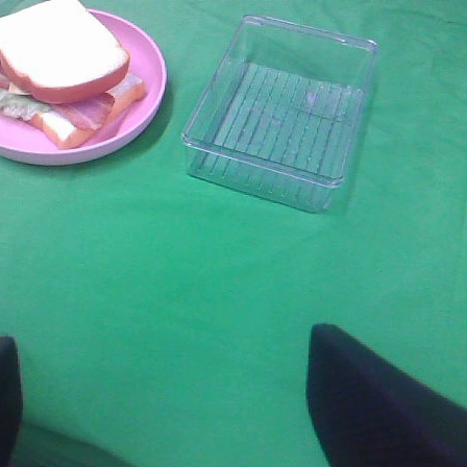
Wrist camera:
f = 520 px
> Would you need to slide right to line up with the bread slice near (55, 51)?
no
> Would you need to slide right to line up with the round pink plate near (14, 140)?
no
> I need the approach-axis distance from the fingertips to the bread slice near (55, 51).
39.8 cm
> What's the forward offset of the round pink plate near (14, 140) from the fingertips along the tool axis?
37.5 cm
